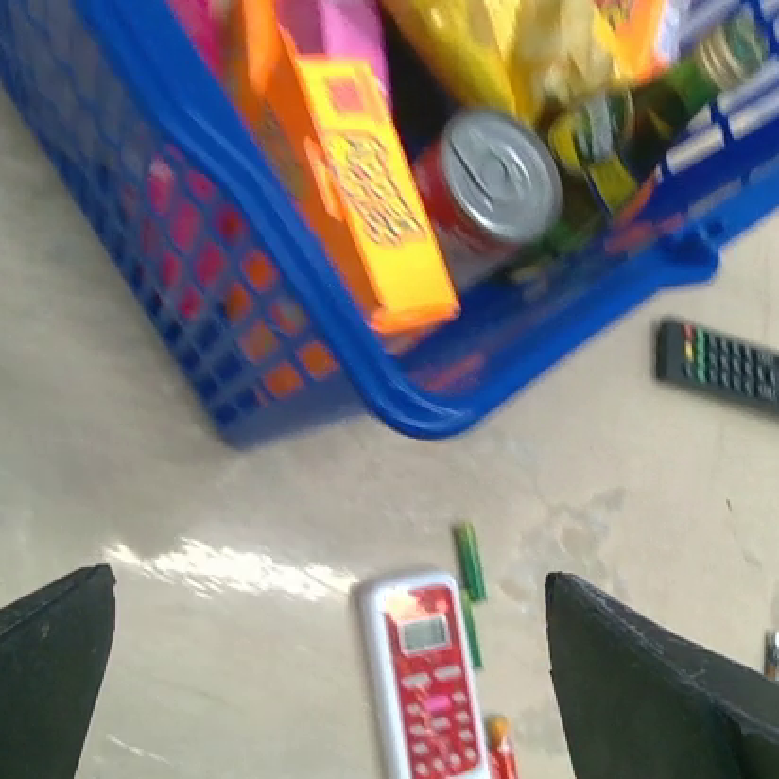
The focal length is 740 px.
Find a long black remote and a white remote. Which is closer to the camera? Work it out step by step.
Long black remote: at (706, 360), depth ≈ 50.9 cm
White remote: at (433, 736), depth ≈ 36.8 cm
Depths: 36.8 < 50.9
Closer to the camera: white remote
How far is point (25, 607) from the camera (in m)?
0.11
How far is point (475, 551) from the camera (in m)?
0.41
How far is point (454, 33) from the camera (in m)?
0.32
